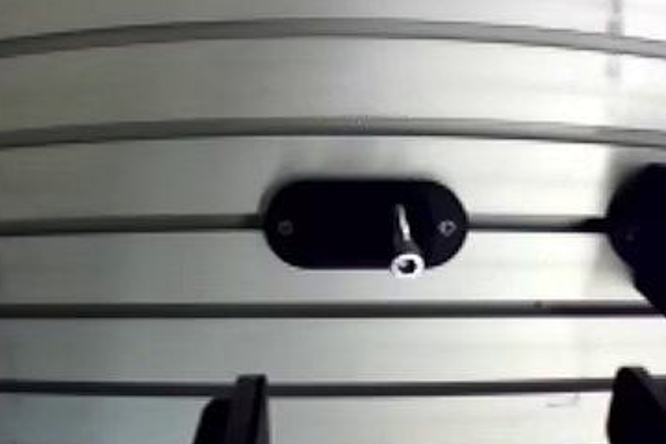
Looking at the picture, what's the actual width of the black oval holder plate, in m?
0.045
What depth would a depth sensor at the camera report for the black oval holder plate, in m?
0.354
Measure longest side of the black oval holder plate. Answer in m.
0.103
